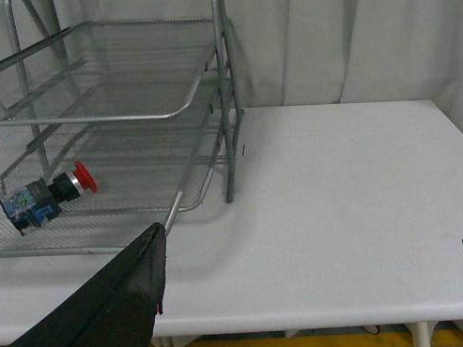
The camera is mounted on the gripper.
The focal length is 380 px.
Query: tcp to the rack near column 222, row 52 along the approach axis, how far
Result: 41.8 cm
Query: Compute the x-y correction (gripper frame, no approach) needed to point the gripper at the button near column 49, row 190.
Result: Left 22.5 cm, down 15.1 cm
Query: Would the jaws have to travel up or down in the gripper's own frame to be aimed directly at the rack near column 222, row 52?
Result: Down
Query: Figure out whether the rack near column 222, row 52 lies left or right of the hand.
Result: Left
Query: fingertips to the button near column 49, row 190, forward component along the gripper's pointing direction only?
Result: 20.8 cm
